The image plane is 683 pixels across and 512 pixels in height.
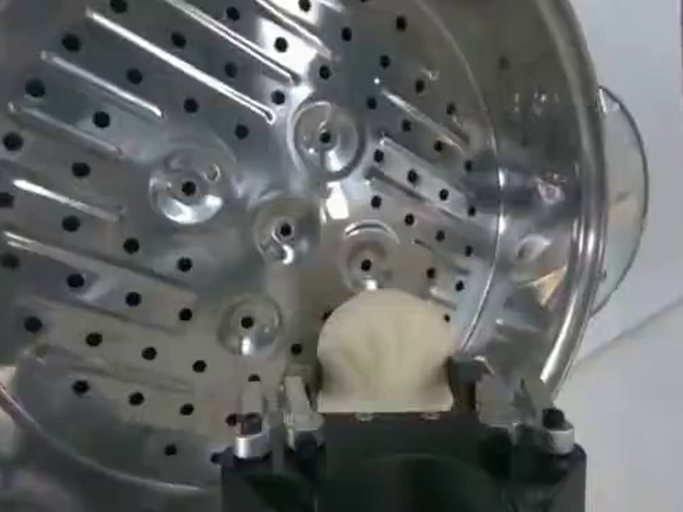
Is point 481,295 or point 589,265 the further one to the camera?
point 481,295

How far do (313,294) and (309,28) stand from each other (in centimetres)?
13.4

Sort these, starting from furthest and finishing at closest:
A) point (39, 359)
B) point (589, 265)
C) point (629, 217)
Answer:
point (629, 217), point (589, 265), point (39, 359)

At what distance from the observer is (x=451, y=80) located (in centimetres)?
25.8

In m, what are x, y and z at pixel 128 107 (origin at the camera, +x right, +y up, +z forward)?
(-0.090, 0.063, 0.198)

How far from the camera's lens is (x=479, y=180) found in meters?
0.274

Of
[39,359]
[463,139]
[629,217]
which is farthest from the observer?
[629,217]

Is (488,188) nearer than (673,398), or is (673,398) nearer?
(488,188)

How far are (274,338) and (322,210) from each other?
7.2 centimetres

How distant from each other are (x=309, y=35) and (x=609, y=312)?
0.539 meters

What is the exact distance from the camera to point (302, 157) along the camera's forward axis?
9.05 inches

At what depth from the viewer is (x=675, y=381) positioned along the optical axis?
0.493 metres

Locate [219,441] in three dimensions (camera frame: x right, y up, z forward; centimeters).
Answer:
(-6.4, -9.8, 24.0)

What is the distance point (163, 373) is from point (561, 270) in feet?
0.689

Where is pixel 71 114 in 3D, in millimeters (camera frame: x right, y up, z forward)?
(-110, 58, 191)

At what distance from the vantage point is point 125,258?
208 mm

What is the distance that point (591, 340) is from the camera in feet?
1.871

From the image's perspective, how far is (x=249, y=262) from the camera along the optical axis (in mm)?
229

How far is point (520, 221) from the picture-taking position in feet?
0.871

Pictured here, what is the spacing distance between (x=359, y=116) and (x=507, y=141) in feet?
0.295

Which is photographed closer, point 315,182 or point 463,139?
point 315,182

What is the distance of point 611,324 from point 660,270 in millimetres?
114

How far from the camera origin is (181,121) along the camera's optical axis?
8.13 inches
